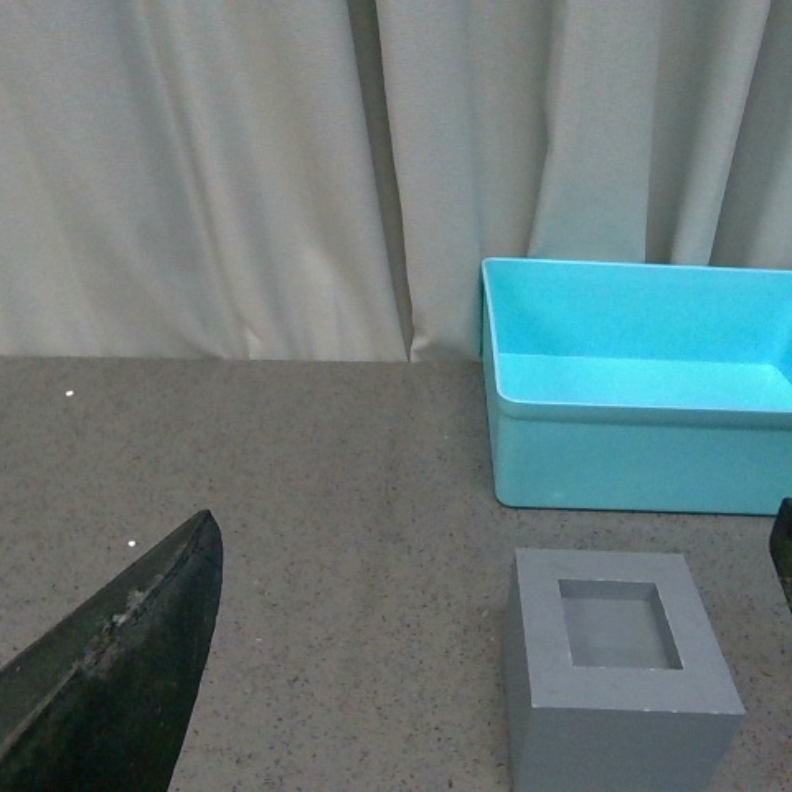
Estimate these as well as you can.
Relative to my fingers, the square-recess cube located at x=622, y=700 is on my right.
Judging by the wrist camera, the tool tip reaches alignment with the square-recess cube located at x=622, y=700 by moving down.
